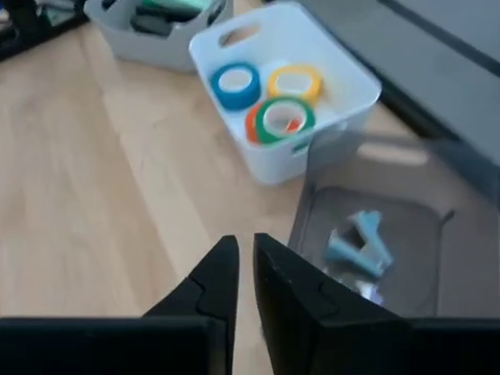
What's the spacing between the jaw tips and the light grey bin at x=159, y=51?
My estimate: 42.8 cm.
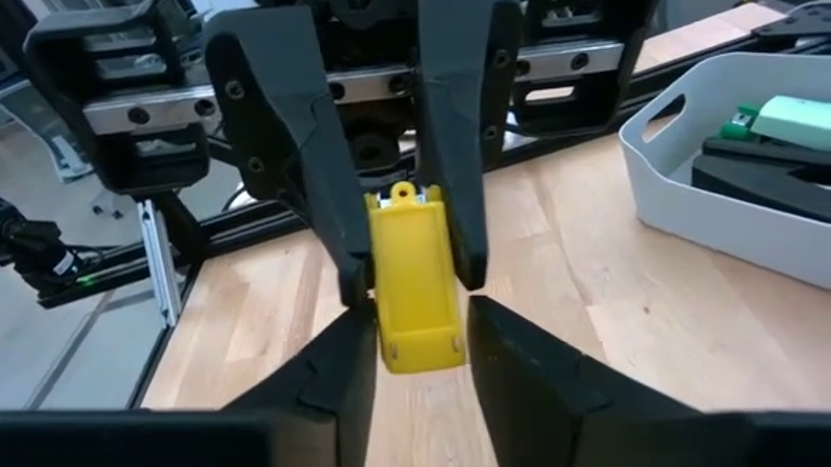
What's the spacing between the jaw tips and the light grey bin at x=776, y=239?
My estimate: 29.8 cm.
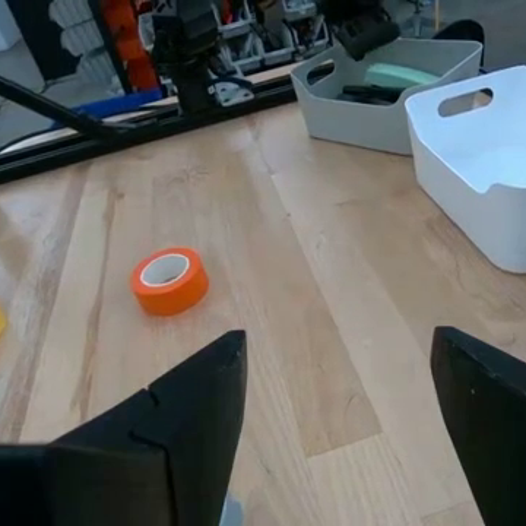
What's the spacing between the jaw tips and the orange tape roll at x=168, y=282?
My estimate: 29.5 cm.
